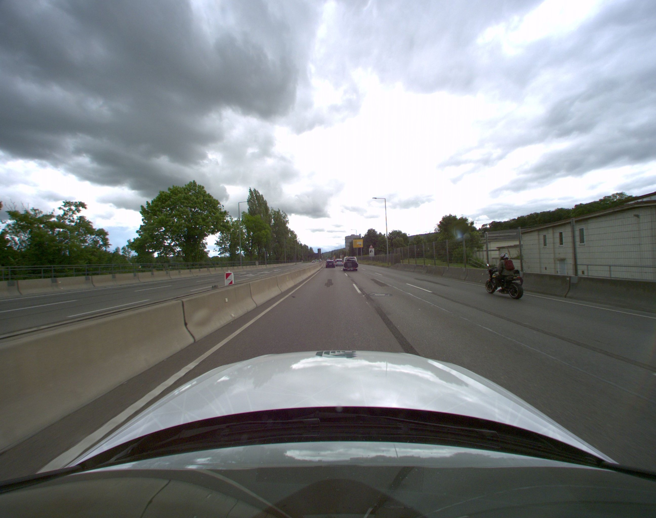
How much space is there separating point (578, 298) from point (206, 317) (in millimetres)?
11881

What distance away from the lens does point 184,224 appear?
29083mm

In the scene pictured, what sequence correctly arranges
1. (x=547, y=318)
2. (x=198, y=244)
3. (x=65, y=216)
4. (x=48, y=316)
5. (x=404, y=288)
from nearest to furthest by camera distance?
(x=547, y=318) < (x=48, y=316) < (x=404, y=288) < (x=65, y=216) < (x=198, y=244)

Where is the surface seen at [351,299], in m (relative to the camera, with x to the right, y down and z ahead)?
(0.73, 1.57, 9.28)

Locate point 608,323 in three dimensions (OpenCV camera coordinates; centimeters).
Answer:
(626, 148, 556)

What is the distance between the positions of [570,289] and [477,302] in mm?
3866

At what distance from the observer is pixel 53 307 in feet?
29.4

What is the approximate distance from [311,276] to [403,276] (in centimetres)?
838

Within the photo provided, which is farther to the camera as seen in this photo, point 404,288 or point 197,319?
point 404,288

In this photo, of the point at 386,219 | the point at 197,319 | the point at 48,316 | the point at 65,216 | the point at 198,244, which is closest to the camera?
the point at 197,319

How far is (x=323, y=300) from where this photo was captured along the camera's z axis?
30.1 feet

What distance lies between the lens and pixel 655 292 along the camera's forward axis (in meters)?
6.74

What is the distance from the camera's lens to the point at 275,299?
31.8ft

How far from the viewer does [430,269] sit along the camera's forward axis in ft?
73.9

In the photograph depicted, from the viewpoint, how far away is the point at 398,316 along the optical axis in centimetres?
668

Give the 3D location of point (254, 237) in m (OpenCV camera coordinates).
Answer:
(-18.32, -4.57, 57.45)

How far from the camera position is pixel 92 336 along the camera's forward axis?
2.91 m

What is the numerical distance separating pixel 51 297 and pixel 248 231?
46592 millimetres

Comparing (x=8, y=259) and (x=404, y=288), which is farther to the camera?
(x=8, y=259)

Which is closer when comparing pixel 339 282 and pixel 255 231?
pixel 339 282

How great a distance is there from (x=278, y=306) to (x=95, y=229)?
21745 millimetres

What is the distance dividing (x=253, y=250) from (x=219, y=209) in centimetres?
2257

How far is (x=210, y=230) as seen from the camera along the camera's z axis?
35076 millimetres
